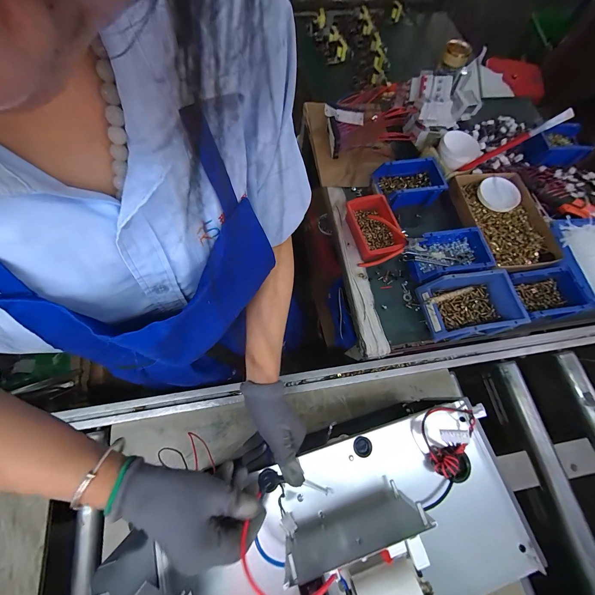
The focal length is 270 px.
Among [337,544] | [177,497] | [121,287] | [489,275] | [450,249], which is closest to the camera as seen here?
[121,287]

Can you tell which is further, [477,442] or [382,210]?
[382,210]

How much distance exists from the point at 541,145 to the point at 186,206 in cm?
102.3

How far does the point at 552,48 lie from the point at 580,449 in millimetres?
2319

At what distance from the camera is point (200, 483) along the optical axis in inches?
10.83

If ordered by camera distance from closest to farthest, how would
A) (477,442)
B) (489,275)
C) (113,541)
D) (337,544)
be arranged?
(337,544) < (477,442) < (113,541) < (489,275)

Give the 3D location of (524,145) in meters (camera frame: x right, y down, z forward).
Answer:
(0.690, -0.462, 0.826)

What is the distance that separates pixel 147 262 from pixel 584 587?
0.903 meters

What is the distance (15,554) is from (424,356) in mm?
824

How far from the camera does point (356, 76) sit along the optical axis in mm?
975

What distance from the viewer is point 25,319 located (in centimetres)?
21.3

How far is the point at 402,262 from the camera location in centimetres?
64.5

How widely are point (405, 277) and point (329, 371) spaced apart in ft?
0.923

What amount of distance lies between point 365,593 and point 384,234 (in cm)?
60.3

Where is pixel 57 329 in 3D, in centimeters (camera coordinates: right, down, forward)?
(-20.6, 2.7, 23.3)

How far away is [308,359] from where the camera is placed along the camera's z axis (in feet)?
3.589

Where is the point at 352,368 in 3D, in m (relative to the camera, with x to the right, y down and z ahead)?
(0.118, 0.152, 0.580)

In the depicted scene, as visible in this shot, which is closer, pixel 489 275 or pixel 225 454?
pixel 225 454

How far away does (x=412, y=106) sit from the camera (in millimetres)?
743

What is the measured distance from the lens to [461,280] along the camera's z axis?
609mm

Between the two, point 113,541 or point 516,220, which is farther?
point 516,220

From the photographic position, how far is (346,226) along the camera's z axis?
68.6cm

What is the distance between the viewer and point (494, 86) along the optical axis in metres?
0.999
